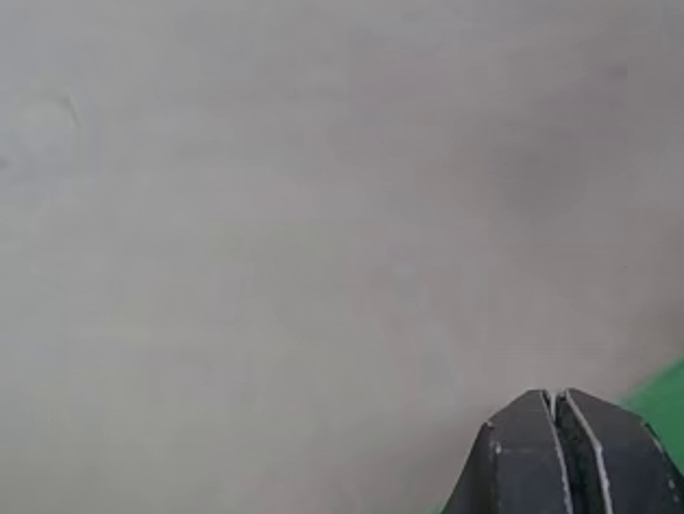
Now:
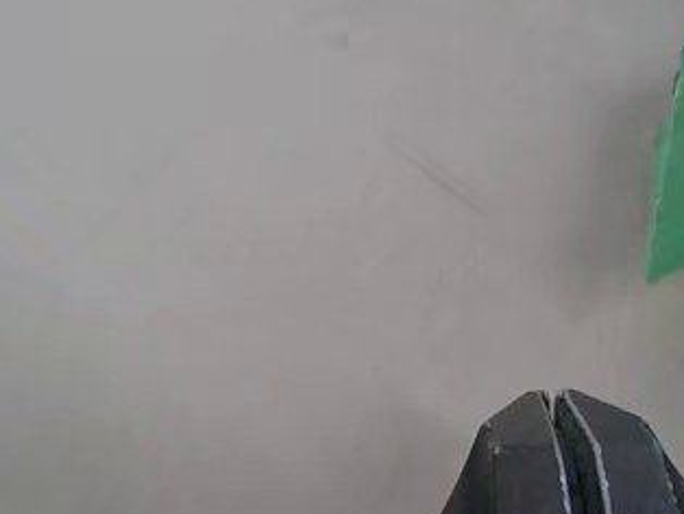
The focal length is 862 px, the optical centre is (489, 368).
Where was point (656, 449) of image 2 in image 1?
on the gripper
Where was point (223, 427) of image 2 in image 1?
out of view
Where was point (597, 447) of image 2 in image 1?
on the gripper
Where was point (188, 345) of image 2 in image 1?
out of view
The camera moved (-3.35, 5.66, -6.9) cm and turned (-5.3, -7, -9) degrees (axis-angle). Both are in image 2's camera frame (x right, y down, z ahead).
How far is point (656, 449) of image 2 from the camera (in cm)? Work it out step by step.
Same point in image 1: it moves with the camera, so can't triangulate
Depth by eye ~ 7.6 cm
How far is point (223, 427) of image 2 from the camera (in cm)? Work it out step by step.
Same point in image 1: out of view, so can't triangulate
Depth by eye ~ 12.4 cm
